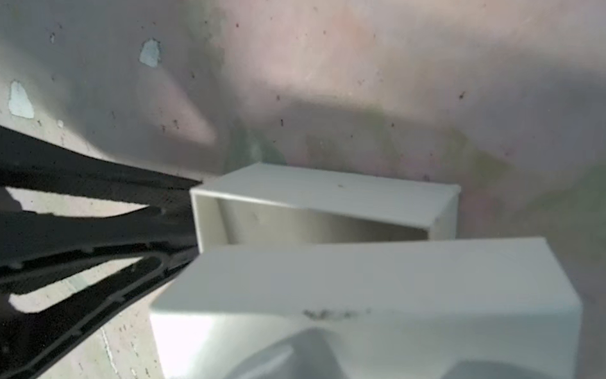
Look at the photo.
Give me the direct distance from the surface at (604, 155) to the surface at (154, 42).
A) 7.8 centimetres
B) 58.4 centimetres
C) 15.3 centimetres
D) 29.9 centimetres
C) 15.3 centimetres

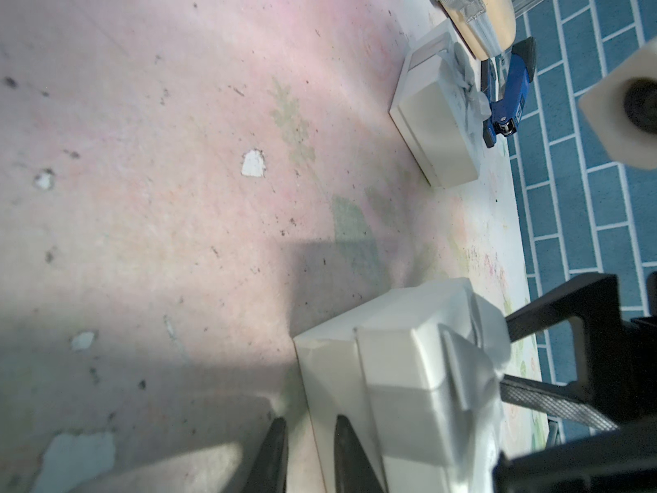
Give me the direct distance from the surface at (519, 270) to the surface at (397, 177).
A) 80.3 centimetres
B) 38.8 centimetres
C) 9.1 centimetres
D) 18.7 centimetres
B) 38.8 centimetres

